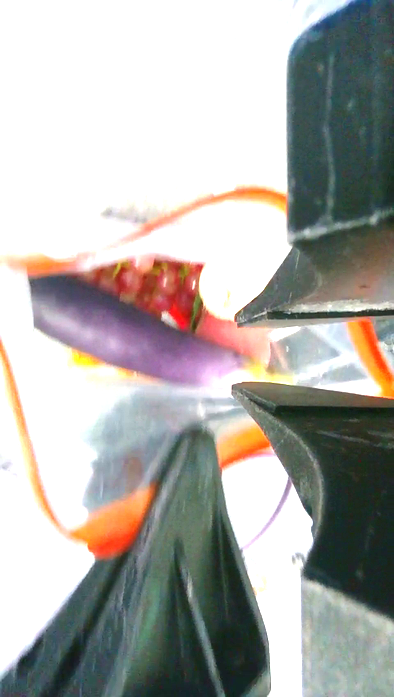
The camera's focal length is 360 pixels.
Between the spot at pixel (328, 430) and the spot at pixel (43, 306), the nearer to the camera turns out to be the spot at pixel (328, 430).
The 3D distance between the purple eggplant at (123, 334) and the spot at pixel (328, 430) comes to 0.165 meters.
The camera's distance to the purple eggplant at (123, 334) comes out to 0.217 meters.
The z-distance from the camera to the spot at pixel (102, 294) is 0.223 meters.
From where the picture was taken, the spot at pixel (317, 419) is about 0.079 meters away.
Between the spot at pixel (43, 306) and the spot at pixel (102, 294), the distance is 0.035 meters.
